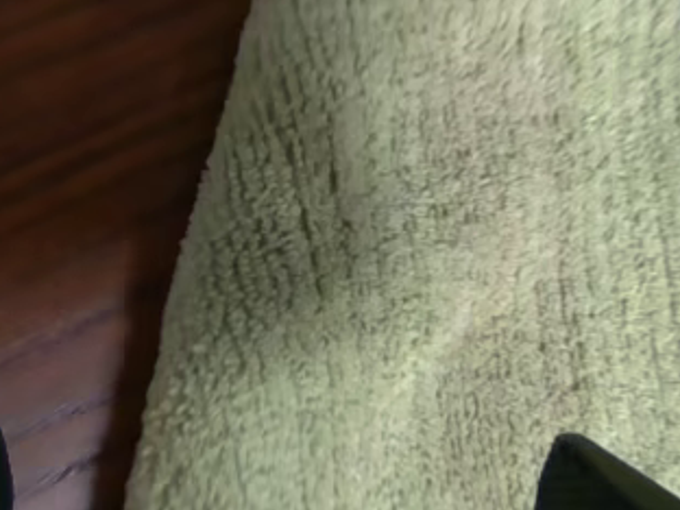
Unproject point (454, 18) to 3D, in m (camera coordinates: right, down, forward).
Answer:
(0.021, -0.044, 0.132)

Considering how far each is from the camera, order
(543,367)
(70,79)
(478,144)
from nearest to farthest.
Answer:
1. (70,79)
2. (478,144)
3. (543,367)

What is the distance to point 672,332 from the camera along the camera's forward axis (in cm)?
17.8

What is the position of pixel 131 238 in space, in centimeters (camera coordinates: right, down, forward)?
(-3.8, -0.3, 12.5)

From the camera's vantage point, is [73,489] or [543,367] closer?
[73,489]

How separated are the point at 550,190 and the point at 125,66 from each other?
9.0 cm

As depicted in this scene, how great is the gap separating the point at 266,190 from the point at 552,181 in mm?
65

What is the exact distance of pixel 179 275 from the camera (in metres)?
0.123

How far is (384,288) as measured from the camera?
5.23 inches

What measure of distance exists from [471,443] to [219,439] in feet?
0.195

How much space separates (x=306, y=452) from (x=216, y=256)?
4.0 centimetres

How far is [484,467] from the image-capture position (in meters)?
0.159

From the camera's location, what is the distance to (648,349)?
0.176 meters

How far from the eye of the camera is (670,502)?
7.9cm

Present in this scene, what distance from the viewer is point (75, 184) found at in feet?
0.394

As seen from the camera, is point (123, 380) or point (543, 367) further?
point (543, 367)

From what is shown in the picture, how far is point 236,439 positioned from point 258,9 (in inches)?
3.00

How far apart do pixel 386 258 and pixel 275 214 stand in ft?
0.075

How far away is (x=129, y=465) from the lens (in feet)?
0.427

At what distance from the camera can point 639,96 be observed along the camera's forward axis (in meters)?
0.163

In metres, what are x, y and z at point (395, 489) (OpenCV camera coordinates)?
(0.011, 0.047, 0.148)

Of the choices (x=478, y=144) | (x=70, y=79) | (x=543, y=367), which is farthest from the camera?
(x=543, y=367)

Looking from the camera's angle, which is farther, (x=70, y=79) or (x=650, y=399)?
(x=650, y=399)
